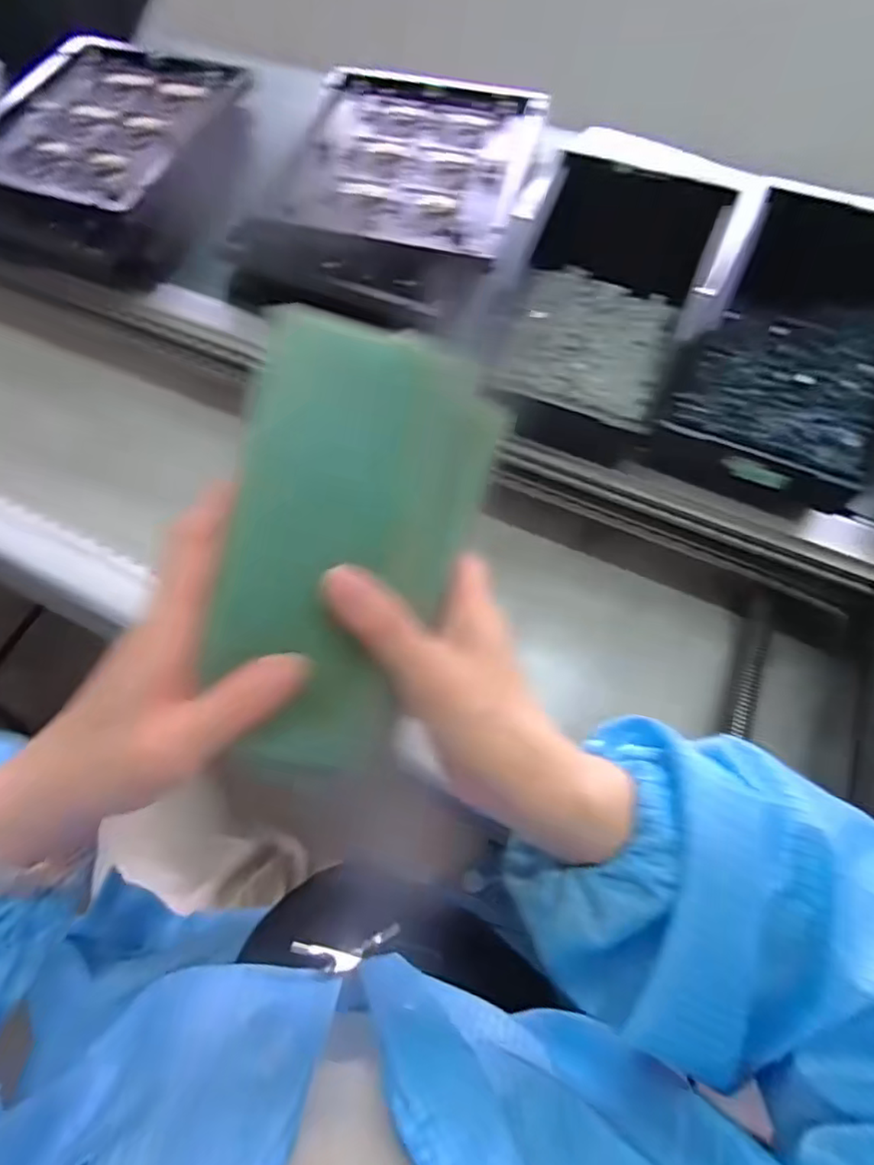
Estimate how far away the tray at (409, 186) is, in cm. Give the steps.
Opposite edges: (240, 222), (495, 257)
Actual size ≈ 25.8 cm
Size in pixels = sqrt((495 - 240)^2 + (257 - 222)^2) = 257 px
Focal length ≈ 600 px
Distance = focal length * actual size / size in pixels = 600 * 25.8 / 257 = 60.2 cm
